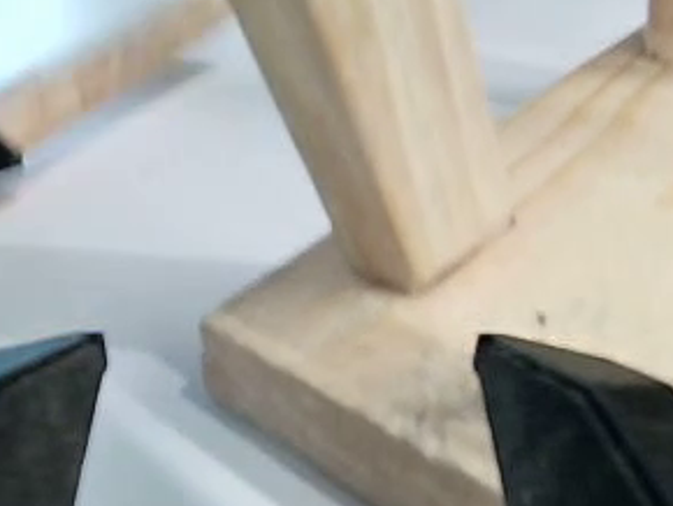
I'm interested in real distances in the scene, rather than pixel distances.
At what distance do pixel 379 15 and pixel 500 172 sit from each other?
4.7 centimetres

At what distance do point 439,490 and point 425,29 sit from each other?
78 millimetres

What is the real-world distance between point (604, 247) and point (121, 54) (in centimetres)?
21.4

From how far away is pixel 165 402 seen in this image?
0.496ft

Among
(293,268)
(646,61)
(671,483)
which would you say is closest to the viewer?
(671,483)

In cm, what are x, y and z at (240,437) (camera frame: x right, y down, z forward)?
(-2.0, 3.8, 14.2)

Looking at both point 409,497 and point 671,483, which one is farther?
point 409,497

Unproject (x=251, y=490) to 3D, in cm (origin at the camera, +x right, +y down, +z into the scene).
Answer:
(-1.6, 4.6, 13.0)

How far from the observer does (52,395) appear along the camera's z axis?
0.08 m

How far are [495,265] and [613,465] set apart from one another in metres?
0.09

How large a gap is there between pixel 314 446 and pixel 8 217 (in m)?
0.15

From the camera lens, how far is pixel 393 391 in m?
0.12

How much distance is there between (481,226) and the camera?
5.93 inches

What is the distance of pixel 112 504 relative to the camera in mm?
128

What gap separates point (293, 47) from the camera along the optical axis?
0.400 feet

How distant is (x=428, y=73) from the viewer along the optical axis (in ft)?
0.43

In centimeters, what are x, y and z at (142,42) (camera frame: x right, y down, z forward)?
(-8.2, -8.7, 30.0)

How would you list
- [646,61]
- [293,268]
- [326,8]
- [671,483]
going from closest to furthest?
[671,483]
[326,8]
[293,268]
[646,61]

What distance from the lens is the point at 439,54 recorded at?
13.3 centimetres

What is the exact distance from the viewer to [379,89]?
4.95 inches

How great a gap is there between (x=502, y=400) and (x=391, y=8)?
6.6 cm
